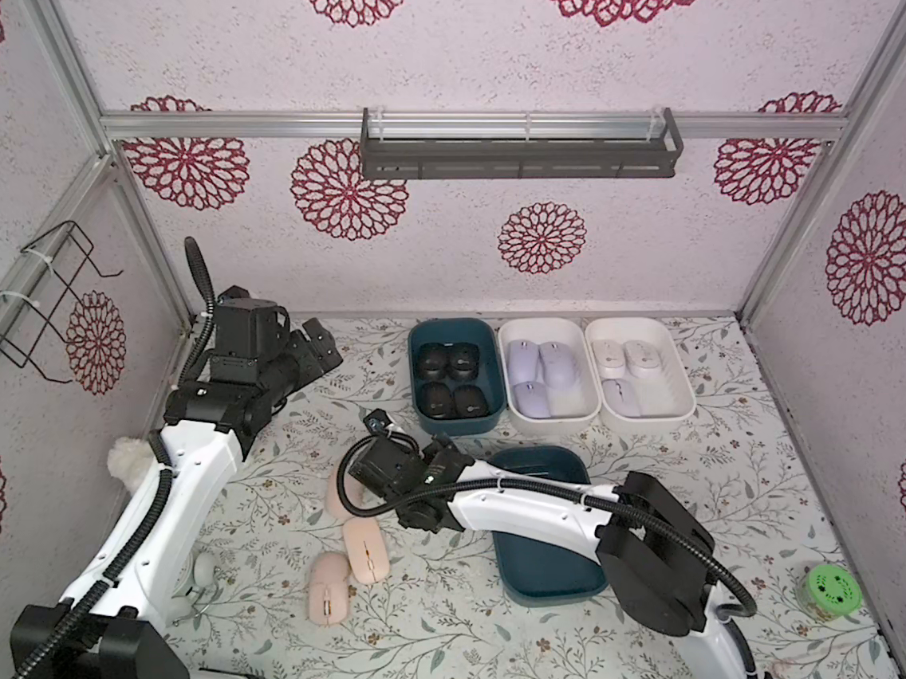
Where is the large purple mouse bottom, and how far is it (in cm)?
(561, 362), 112.1 cm
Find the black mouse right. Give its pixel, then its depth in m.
(428, 359), 1.130 m
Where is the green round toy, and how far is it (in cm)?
(830, 590), 83.0 cm
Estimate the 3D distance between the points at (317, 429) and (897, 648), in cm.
96.1
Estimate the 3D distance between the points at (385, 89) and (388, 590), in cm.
76.1
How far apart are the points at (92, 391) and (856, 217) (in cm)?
127.7
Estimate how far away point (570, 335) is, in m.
1.13
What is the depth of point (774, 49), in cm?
87.7
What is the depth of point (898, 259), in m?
0.88
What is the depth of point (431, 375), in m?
1.12
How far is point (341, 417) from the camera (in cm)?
107.9
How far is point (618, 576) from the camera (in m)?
0.52
